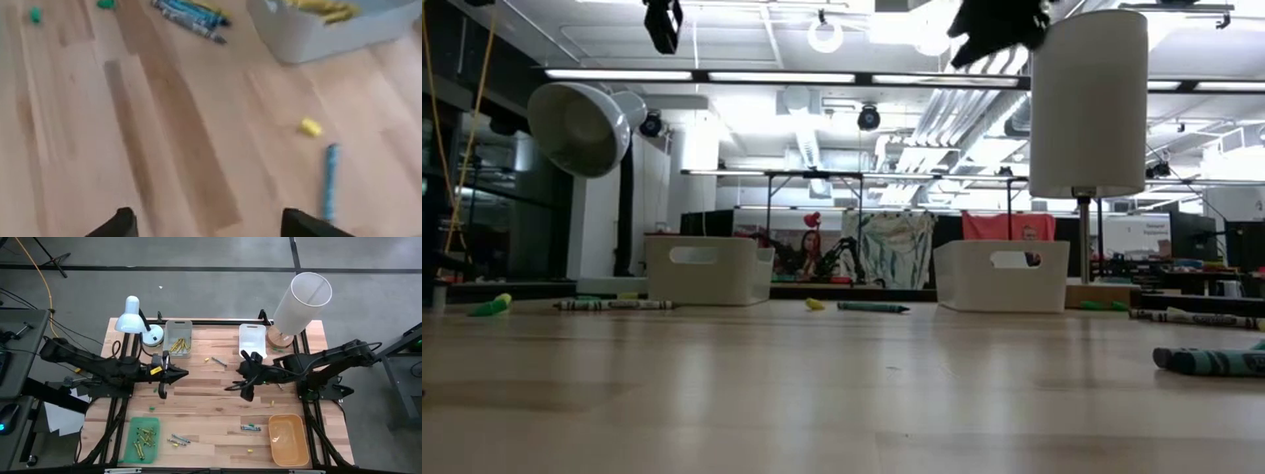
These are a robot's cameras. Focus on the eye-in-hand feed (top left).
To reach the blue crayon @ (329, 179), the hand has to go right.
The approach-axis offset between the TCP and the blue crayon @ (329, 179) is 231 mm.
